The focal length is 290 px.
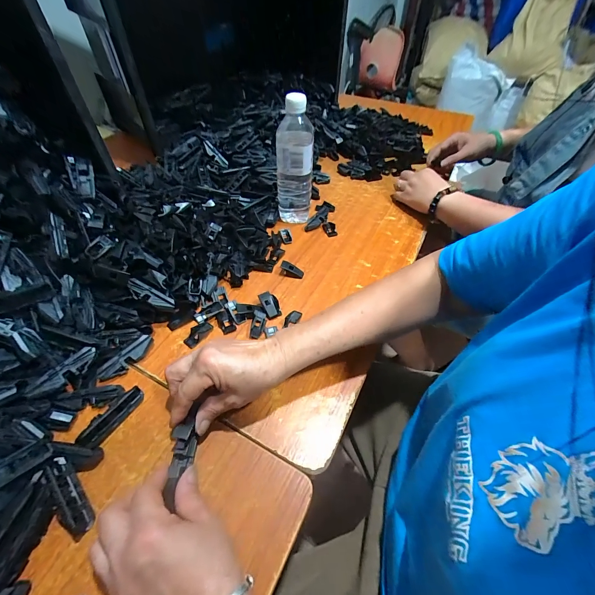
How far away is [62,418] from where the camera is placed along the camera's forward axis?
13.05 inches

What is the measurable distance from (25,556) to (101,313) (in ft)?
0.809

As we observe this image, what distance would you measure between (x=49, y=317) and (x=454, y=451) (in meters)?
0.460

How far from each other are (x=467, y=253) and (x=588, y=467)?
0.204 meters

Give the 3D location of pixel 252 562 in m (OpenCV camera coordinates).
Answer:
(-0.040, 0.235, 0.262)

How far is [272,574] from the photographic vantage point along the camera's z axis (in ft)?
0.839

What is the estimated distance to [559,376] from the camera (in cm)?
18.2

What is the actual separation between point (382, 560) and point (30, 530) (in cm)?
34.8

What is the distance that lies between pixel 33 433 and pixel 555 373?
44.9 cm

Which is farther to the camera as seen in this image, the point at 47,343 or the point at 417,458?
the point at 47,343

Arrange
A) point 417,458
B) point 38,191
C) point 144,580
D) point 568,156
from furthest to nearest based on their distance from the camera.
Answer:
point 568,156
point 38,191
point 417,458
point 144,580

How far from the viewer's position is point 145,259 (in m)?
0.425

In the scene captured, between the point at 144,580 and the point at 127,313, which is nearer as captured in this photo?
the point at 144,580

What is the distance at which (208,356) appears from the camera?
292 mm

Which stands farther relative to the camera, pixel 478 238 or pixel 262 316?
pixel 262 316

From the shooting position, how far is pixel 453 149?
2.273ft

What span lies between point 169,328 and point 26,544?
0.244 m

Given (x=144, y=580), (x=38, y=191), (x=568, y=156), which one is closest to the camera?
(x=144, y=580)

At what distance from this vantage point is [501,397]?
0.692 feet

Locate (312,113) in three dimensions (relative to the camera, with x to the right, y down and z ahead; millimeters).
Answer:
(43, -530, 850)

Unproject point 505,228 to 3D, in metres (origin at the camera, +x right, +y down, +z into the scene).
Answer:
(0.193, -0.064, 0.273)

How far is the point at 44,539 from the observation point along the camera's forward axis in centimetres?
27.3

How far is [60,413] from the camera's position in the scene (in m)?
0.332
